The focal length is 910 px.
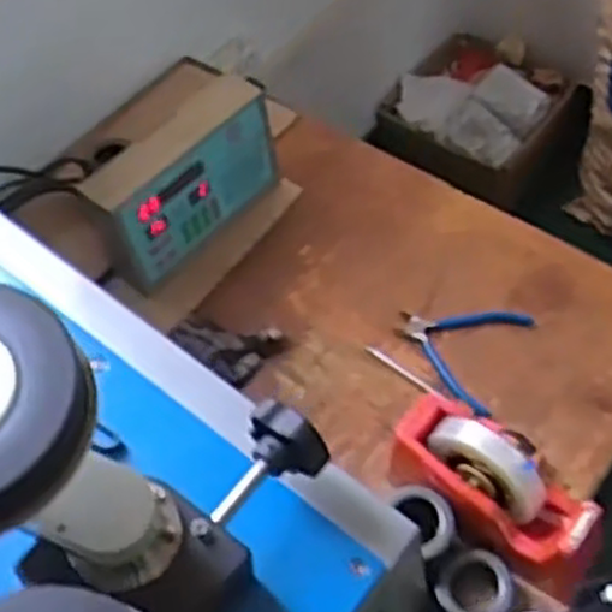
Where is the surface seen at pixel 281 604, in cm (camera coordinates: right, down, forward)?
(-1.5, 20.6, 65.3)

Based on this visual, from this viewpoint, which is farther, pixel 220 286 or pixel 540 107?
pixel 540 107

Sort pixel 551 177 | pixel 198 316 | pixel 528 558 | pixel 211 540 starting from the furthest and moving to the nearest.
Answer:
1. pixel 551 177
2. pixel 198 316
3. pixel 528 558
4. pixel 211 540

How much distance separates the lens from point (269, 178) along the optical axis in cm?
112.1

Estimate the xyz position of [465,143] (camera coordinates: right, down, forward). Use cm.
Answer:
(31.3, -31.8, 174.5)

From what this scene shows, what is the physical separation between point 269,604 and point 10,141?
684mm

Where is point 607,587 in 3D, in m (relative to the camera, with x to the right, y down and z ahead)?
(0.117, 0.108, 0.352)

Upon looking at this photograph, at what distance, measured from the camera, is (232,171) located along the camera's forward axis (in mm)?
1048

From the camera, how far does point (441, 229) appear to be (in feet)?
3.526

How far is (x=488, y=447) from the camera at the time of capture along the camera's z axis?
31.16 inches

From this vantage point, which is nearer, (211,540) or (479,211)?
(211,540)

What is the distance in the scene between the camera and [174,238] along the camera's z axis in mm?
1022

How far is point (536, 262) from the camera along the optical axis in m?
1.025

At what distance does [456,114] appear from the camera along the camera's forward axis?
1782 millimetres

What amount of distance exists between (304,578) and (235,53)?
0.887 meters

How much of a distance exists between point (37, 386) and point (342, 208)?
66.0cm

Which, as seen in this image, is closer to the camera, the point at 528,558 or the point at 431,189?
the point at 528,558

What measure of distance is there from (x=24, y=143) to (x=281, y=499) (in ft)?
2.055

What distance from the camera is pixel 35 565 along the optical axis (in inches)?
23.95

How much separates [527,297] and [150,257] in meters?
0.416

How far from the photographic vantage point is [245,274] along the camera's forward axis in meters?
1.062

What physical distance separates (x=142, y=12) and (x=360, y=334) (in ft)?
1.734

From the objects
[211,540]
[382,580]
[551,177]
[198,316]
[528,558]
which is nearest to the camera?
[211,540]
